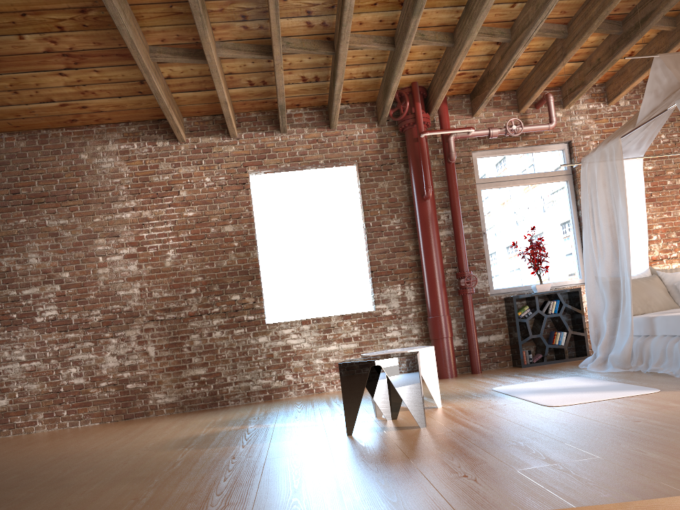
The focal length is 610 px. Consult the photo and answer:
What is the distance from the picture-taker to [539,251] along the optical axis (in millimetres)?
7051

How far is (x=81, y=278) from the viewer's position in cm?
697

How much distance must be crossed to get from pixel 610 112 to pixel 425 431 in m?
5.65

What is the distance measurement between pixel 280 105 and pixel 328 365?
9.62 feet

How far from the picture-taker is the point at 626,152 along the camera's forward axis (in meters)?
6.14

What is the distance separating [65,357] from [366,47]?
462cm

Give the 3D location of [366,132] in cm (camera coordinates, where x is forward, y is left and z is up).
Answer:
(741, -32, 145)

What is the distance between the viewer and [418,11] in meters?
5.14

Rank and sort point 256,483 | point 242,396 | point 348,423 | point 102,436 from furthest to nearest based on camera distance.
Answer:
1. point 242,396
2. point 102,436
3. point 348,423
4. point 256,483

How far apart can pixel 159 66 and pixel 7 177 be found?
2.40 metres

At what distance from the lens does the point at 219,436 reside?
15.4ft

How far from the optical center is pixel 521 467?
2587 millimetres

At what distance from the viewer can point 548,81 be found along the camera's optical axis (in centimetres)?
677

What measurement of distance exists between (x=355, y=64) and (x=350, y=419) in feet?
13.0

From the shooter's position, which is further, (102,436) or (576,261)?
(576,261)

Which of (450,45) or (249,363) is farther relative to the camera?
(249,363)

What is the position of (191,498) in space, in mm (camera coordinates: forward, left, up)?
(2836, 702, -1159)

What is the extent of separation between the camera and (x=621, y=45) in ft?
20.5

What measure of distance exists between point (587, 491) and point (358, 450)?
1.55 metres

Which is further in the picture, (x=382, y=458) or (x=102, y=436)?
(x=102, y=436)

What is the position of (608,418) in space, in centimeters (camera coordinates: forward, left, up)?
(340, -157, -95)

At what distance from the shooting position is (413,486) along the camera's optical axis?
252 centimetres

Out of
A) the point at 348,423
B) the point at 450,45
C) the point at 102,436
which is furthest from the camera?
the point at 450,45
